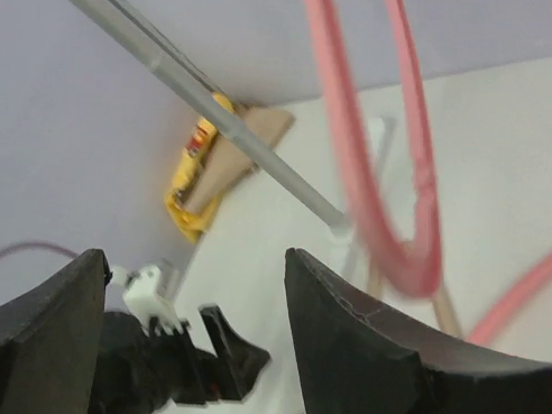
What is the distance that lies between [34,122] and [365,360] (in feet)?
2.63

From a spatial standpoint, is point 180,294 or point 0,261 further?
point 180,294

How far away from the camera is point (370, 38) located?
733mm

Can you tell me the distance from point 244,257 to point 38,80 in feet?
1.48

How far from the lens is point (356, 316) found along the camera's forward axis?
0.311ft

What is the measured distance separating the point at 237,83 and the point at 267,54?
0.421 feet

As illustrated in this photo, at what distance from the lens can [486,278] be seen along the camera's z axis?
21.93 inches

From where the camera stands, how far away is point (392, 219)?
0.67 metres

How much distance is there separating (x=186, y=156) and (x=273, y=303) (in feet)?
1.13

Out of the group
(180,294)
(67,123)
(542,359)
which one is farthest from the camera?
(180,294)

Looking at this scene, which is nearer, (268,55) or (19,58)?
(19,58)

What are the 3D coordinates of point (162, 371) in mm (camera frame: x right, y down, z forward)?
(-110, 159, 456)

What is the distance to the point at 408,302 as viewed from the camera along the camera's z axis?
1.954 feet

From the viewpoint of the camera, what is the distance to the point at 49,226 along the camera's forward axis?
0.78 meters

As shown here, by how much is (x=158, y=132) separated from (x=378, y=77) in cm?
41.3

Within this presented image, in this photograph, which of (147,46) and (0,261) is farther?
(0,261)

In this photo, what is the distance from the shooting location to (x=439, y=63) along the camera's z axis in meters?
0.73

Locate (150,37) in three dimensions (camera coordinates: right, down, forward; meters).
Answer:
(-0.233, -0.316, 0.875)

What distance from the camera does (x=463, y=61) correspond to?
0.71 meters

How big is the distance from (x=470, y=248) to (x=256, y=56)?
1.581 feet

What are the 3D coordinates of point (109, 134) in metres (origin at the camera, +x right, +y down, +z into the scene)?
(-0.304, -0.133, 0.850)

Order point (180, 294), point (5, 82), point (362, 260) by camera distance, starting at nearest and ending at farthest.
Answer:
point (362, 260), point (5, 82), point (180, 294)

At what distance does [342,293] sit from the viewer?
109 millimetres
